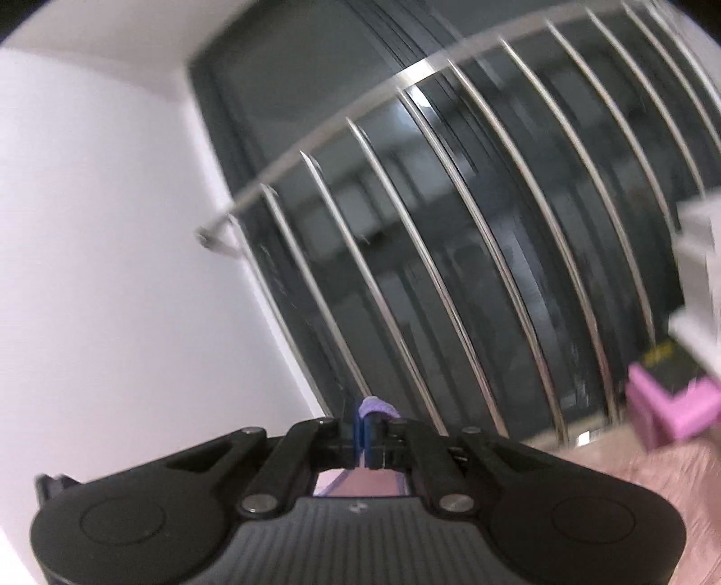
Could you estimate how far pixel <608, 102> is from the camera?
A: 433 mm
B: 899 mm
A

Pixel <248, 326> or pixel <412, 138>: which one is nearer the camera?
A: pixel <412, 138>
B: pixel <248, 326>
A

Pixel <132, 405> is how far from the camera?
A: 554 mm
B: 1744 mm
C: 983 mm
A

